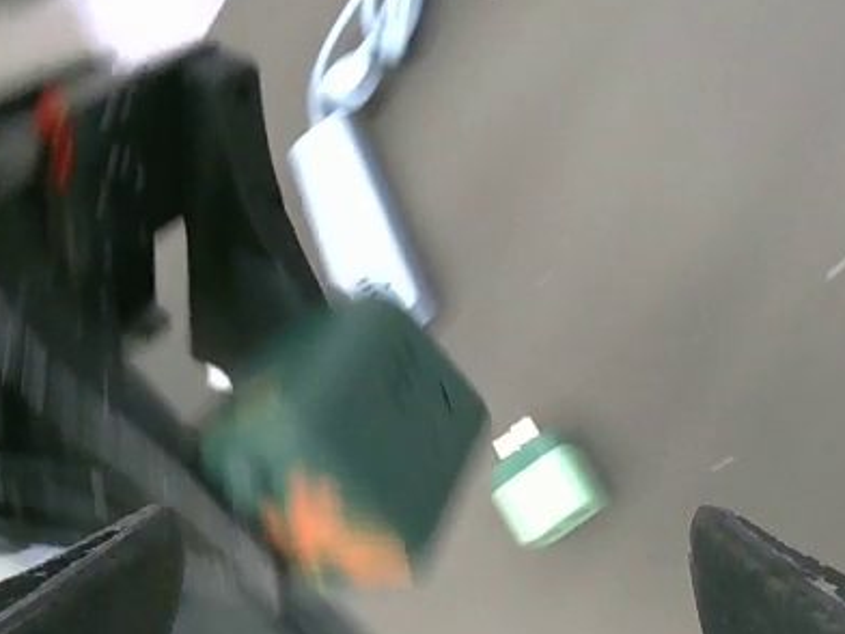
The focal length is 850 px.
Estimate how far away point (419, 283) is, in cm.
50.9
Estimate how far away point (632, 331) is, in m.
0.441
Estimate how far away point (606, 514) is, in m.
0.425
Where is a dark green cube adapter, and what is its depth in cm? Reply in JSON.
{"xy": [339, 445], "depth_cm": 19.4}
